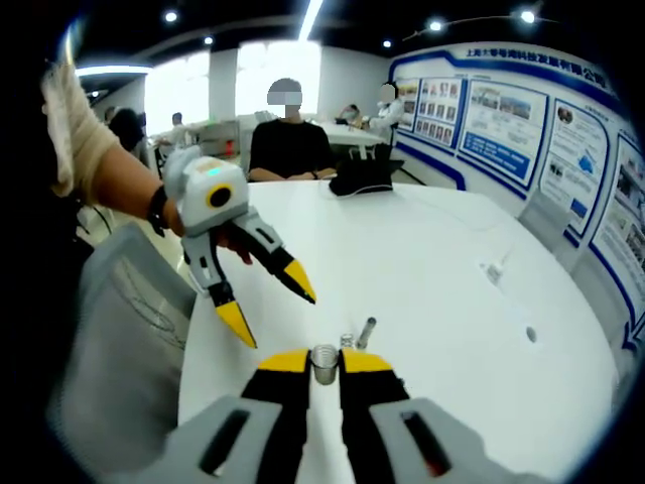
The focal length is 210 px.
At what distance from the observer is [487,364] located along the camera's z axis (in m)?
0.22

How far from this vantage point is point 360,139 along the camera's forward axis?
6.154 ft

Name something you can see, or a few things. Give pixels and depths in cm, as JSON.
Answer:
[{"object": "held spring", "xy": [325, 363], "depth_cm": 11.3}]

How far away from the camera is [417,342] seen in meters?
0.26

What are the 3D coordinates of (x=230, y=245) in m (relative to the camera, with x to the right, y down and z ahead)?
(-0.126, -0.005, 0.259)

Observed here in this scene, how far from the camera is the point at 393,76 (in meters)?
3.28

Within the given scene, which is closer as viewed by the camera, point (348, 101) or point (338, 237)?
point (338, 237)

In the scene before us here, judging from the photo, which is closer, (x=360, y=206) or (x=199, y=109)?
(x=360, y=206)

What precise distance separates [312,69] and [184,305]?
4.77m

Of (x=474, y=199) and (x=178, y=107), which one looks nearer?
(x=474, y=199)

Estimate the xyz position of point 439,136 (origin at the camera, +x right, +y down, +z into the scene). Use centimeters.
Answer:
(170.3, -168.2, 251.6)

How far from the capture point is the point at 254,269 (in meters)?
0.35

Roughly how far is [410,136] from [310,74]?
2.41m

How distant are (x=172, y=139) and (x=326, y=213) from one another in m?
4.08

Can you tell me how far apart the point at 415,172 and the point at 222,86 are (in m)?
4.25

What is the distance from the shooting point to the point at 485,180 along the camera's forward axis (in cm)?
187.8

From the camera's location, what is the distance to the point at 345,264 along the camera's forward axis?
381mm

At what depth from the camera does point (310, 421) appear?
17.2 cm
